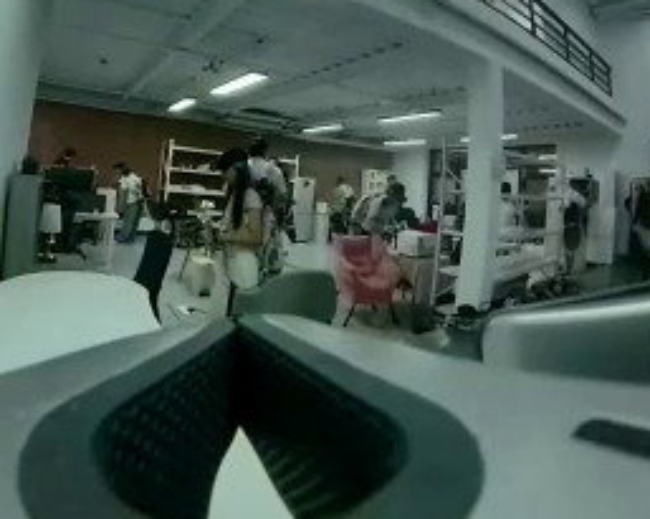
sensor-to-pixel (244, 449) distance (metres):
0.58
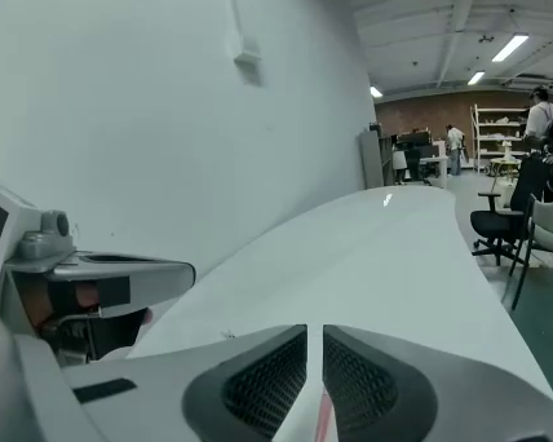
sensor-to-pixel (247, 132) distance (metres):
0.57
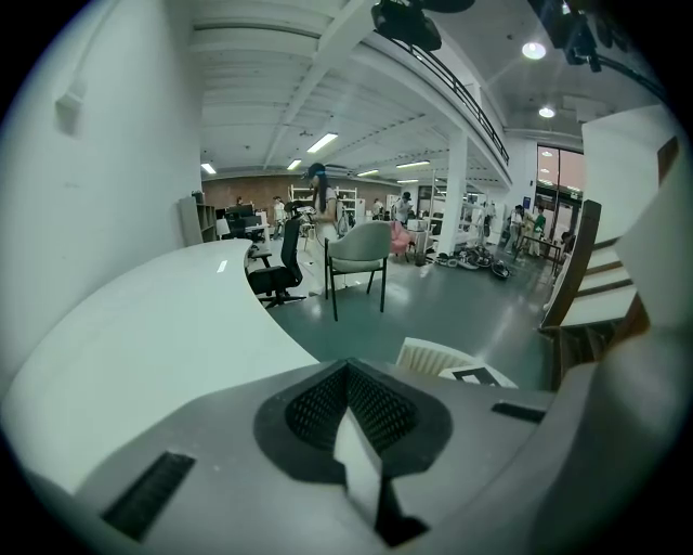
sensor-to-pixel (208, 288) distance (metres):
0.24
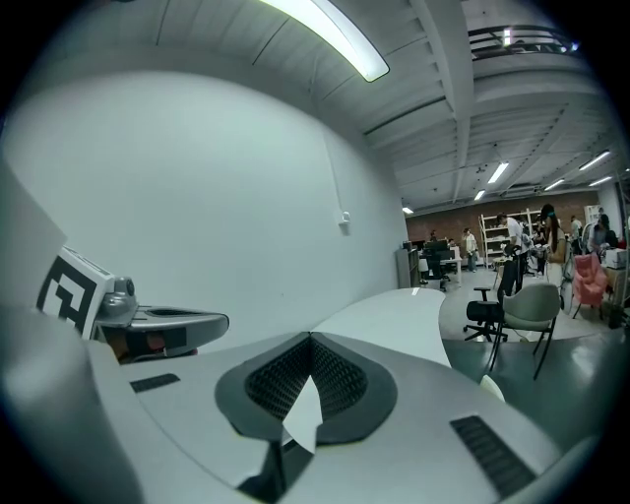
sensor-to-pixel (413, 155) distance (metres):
2.01
